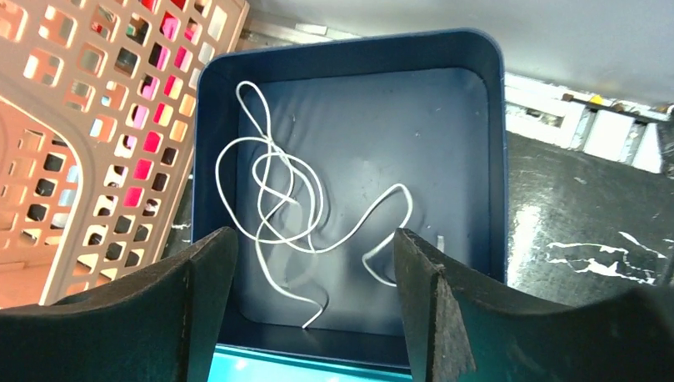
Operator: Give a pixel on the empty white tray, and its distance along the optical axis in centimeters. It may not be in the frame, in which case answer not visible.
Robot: not visible
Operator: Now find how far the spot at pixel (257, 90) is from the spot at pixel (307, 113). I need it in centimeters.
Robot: 4.0 cm.
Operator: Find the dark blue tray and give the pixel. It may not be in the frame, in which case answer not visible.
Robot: (431, 115)
